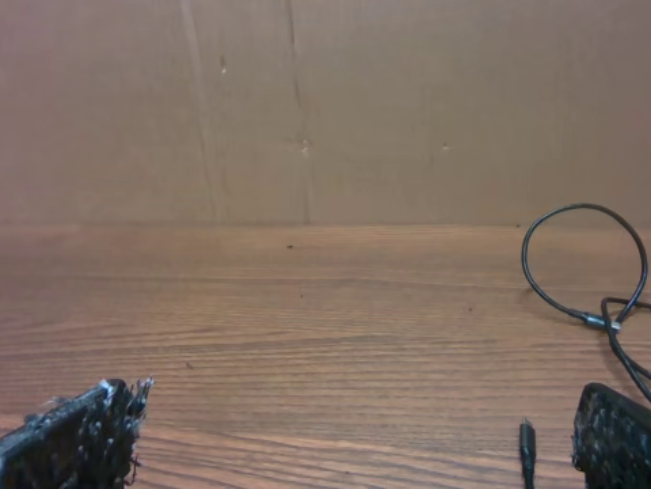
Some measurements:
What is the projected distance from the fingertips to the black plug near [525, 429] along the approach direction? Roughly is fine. 6 inches
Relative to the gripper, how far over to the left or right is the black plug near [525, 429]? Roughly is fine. 4 inches right
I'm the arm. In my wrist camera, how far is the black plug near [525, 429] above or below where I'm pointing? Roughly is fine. 7 inches down
